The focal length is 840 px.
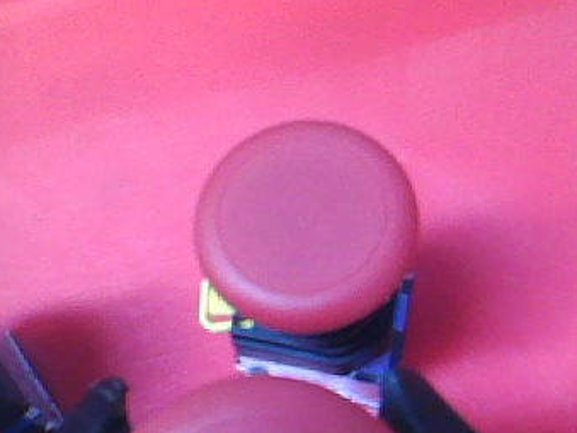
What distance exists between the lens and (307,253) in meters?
0.141

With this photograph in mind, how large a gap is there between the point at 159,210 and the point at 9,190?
0.046 meters

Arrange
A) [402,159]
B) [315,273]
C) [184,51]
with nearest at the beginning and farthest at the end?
[315,273], [402,159], [184,51]

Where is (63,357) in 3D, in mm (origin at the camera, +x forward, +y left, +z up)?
(219, 59, -37)

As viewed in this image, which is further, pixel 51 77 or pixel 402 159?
pixel 51 77

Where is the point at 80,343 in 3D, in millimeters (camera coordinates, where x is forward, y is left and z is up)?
(220, 55, -34)

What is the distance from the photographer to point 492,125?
0.231 meters

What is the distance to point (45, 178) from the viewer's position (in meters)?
0.242

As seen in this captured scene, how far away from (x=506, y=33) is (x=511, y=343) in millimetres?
90

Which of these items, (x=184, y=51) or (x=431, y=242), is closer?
(x=431, y=242)

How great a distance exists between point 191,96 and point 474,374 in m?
0.112

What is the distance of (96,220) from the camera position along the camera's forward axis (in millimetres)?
234

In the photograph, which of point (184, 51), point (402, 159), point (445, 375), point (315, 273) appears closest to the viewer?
point (315, 273)

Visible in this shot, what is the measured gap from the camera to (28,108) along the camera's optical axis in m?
0.252

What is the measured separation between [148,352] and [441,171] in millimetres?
91

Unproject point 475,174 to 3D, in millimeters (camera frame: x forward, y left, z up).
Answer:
(226, -50, 11)

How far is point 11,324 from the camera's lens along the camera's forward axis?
224 millimetres

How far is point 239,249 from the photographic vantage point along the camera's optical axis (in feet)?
0.465

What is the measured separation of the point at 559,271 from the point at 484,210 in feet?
0.079

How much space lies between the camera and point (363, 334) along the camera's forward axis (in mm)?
173

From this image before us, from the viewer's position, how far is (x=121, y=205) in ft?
0.771

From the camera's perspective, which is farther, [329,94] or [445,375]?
[329,94]

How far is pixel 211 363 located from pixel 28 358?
4.9cm
